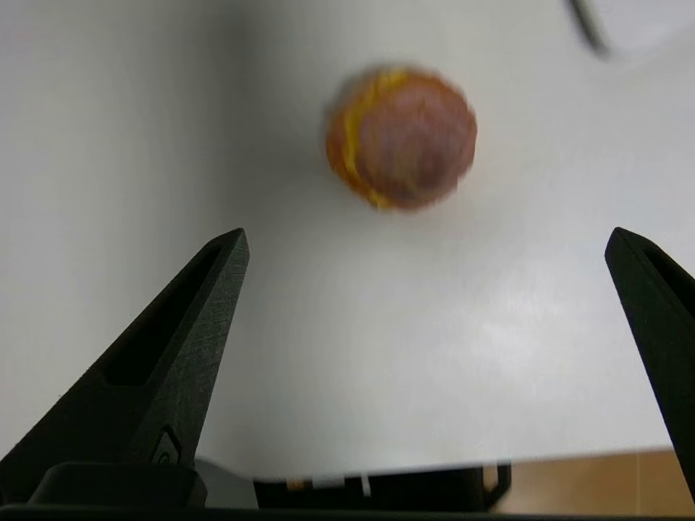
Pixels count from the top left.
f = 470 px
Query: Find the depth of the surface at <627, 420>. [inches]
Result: approx. 11 inches
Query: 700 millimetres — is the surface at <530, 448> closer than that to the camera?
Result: yes
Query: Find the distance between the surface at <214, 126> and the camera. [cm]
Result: approx. 27 centimetres
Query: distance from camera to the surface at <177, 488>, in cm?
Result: approx. 6 centimetres
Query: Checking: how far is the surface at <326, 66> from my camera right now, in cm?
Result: approx. 26 centimetres
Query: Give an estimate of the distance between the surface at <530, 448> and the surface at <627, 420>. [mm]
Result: approx. 65 millimetres
